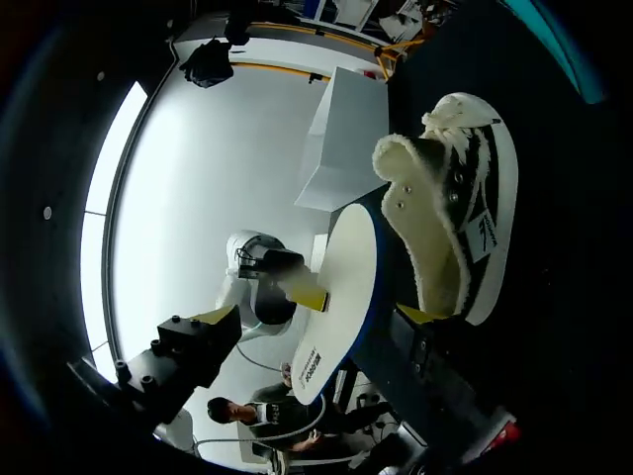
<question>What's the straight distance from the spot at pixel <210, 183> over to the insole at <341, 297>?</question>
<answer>161cm</answer>
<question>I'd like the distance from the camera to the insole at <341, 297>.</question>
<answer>17cm</answer>
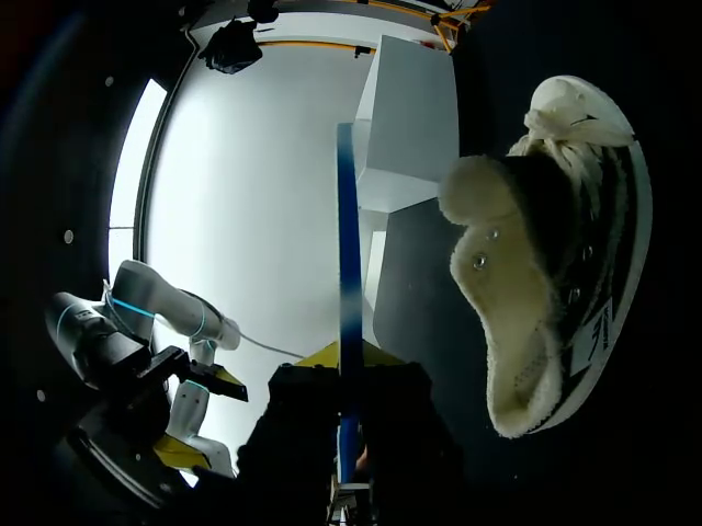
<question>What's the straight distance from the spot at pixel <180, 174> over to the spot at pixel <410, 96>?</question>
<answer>184cm</answer>
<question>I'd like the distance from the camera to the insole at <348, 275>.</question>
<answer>9cm</answer>
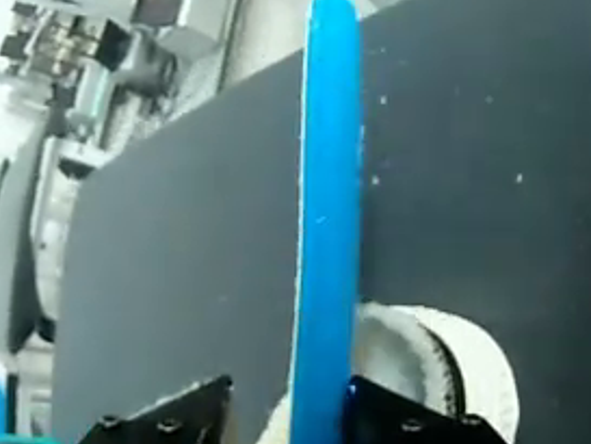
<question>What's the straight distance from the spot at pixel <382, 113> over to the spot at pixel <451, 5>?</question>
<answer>7cm</answer>
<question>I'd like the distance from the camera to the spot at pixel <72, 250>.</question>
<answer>60cm</answer>
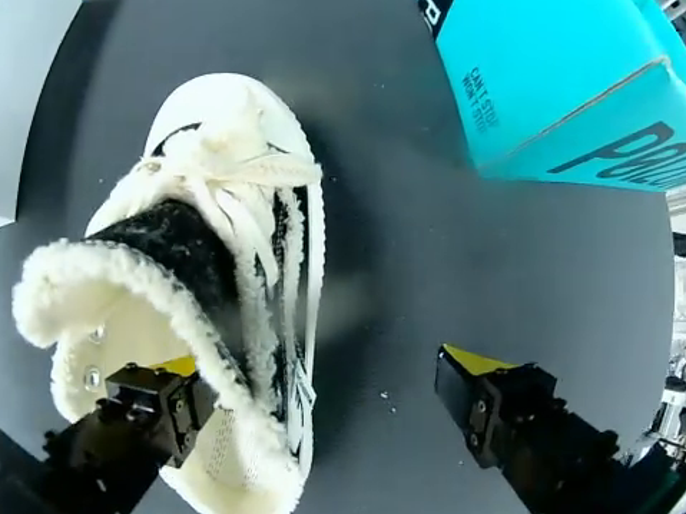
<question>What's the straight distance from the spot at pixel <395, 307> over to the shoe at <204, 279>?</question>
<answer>13cm</answer>
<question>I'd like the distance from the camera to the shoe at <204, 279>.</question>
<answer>7cm</answer>
